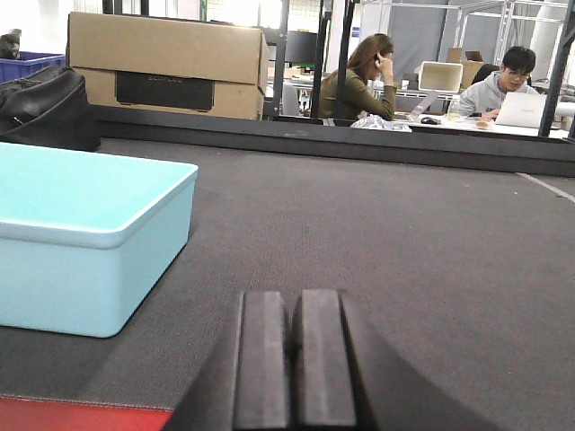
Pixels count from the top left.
- Measure how far the point at (90, 53) and the point at (290, 344) are from each other. (in mm)
- 1185 mm
- Measure how far the point at (358, 241) and the point at (415, 315) are from each other. (in mm)
- 188 mm
- Measure how far the point at (370, 390) and the point at (239, 96) are from each other. (in mm)
- 1105 mm
- Need depth of the point at (370, 390) from the camera. (in mm)
- 73 mm
- What's nearer the camera in this picture, the point at (239, 96) or the point at (415, 315)?
- the point at (415, 315)
- Checking: how far is the point at (324, 259) from my camera right now in mm?
- 558 mm
- Check which of the point at (358, 241) and the point at (290, 344) is farther from the camera.
- the point at (358, 241)
